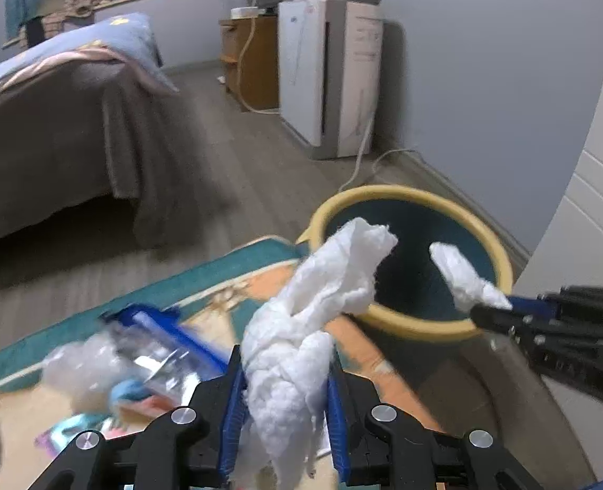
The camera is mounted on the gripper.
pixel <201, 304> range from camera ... 13 inches
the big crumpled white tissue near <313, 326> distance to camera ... 5 inches
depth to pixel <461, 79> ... 28 inches
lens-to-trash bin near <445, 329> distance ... 11 inches
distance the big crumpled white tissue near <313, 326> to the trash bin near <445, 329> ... 8 inches
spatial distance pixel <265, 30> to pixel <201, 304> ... 56 inches
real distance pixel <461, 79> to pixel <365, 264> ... 33 inches
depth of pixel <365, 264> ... 5 inches
